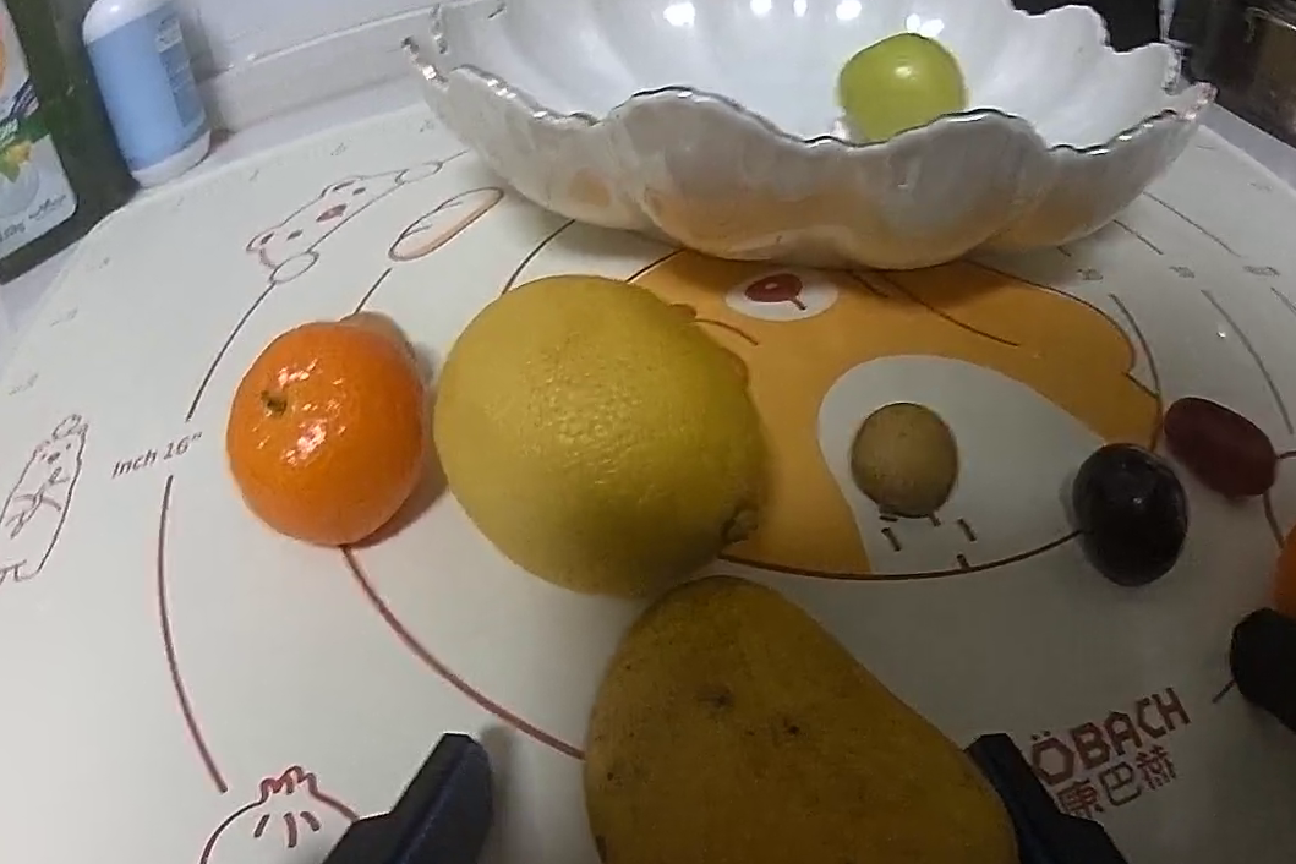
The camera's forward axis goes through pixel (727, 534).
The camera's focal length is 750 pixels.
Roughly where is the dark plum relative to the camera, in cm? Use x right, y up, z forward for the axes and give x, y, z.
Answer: 8.1, 0.6, 13.5
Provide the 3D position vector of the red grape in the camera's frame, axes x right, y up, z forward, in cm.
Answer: 12.3, 2.5, 15.6
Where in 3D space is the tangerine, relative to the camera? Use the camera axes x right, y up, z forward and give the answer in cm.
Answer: -7.6, 2.2, 12.8
